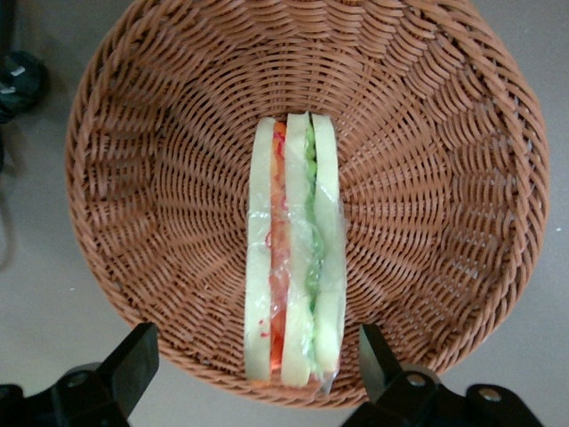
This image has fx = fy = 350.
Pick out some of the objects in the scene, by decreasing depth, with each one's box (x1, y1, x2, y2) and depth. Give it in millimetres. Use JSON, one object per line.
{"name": "brown wicker basket", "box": [67, 0, 549, 407], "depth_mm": 222}
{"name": "wrapped sandwich", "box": [244, 113, 346, 391], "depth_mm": 166}

